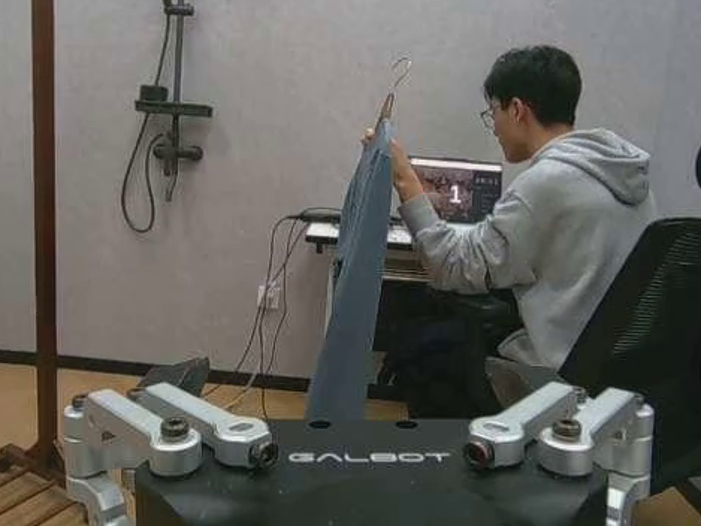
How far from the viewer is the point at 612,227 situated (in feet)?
4.040

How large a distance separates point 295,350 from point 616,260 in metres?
1.436

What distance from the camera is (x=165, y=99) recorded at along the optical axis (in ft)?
7.140

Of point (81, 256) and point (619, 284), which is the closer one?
point (619, 284)

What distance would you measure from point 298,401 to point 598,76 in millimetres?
1678

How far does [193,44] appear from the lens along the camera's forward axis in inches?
86.19

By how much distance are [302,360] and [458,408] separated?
3.247ft

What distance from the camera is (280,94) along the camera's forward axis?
2225 mm

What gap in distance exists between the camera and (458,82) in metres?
2.211

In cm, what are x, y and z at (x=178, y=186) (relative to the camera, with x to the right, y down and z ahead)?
(-68.2, -30.6, 229.9)

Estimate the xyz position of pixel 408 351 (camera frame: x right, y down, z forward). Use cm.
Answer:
(15.8, 24.2, 162.8)

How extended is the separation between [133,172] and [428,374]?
143.2cm

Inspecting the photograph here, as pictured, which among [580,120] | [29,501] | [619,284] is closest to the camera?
[619,284]

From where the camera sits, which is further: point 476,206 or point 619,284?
point 476,206

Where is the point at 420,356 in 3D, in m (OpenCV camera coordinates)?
(0.187, 0.249, 1.600)

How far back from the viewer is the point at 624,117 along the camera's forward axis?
2.232 m

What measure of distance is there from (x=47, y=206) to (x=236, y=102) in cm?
96.5

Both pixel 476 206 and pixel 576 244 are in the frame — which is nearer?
pixel 576 244

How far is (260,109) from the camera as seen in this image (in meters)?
2.238

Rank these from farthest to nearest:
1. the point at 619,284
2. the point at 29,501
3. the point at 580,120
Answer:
the point at 580,120
the point at 29,501
the point at 619,284

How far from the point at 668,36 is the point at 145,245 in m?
2.148

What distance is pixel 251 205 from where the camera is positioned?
2.312 m

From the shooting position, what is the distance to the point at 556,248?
4.098 ft
